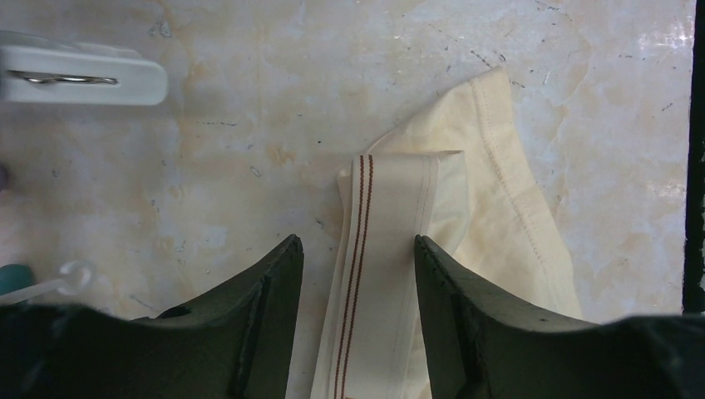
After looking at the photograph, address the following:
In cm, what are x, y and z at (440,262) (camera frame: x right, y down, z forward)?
(2.5, 1.9, 11.1)

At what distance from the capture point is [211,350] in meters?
0.060

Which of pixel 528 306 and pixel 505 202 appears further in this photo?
pixel 505 202

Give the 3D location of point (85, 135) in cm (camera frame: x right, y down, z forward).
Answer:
(-14.5, -3.4, 18.8)

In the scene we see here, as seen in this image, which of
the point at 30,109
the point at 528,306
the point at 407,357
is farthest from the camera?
the point at 30,109

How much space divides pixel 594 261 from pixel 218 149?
20.4 centimetres

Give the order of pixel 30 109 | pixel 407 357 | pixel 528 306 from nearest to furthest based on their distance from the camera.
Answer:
pixel 528 306, pixel 407 357, pixel 30 109

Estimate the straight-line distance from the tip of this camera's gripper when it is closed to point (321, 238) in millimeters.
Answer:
42

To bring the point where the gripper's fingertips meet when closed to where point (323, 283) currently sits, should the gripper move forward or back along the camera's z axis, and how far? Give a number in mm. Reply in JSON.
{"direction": "forward", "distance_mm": 39}

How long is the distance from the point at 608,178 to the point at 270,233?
175 millimetres

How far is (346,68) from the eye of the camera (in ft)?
0.593

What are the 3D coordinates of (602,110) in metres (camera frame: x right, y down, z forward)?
(0.122, -0.045, 0.178)

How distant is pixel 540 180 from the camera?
0.596 feet

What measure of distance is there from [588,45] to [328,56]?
0.129 m

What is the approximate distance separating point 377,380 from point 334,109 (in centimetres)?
13.3

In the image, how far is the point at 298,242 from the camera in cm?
13.9

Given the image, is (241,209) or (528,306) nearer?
(528,306)

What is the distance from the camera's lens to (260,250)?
189 millimetres

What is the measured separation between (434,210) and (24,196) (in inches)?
8.53

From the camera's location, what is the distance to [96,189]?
19.0cm

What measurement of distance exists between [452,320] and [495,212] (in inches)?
4.16

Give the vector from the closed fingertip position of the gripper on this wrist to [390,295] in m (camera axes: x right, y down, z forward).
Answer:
(0.014, 0.023, 0.008)

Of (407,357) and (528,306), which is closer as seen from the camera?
(528,306)

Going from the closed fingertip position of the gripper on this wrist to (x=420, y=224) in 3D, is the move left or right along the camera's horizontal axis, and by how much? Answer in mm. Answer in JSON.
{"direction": "right", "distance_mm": 26}

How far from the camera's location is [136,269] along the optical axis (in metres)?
0.193

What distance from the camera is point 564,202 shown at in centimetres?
18.2

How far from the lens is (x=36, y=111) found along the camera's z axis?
0.188 m
